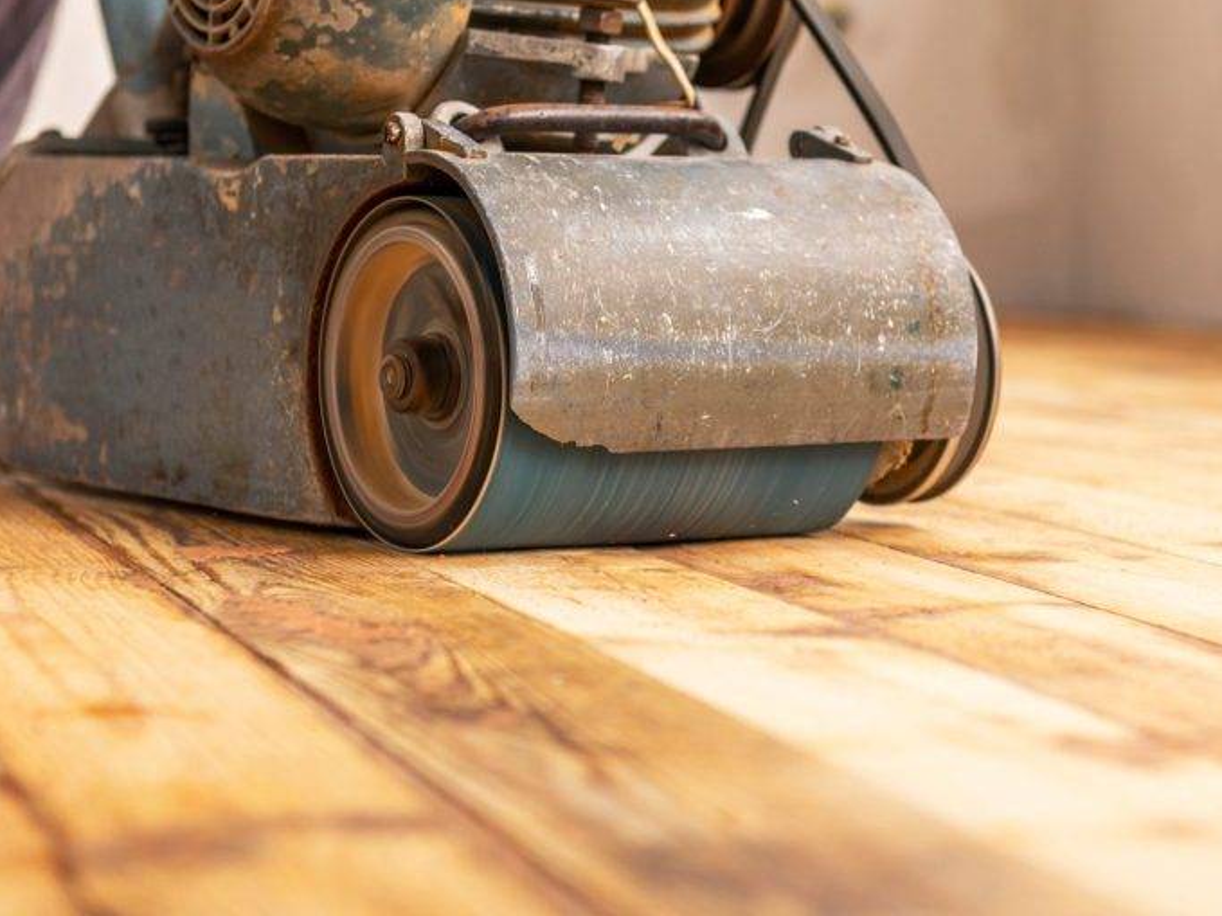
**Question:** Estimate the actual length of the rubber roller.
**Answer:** I'd put the rubber roller at 0.8 feet.

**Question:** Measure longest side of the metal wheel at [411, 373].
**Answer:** Best guess, 0.5 feet.

